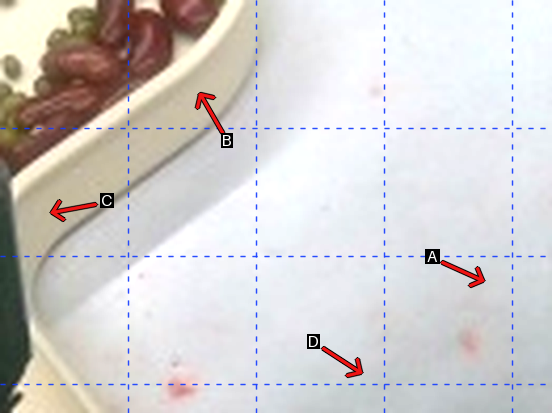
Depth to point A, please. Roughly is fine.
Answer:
0.15 m.
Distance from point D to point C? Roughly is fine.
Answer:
0.06 m.
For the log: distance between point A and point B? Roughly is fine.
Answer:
0.06 m.
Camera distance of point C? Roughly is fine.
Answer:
0.16 m.
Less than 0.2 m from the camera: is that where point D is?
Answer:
Yes.
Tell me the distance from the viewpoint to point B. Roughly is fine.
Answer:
0.17 m.
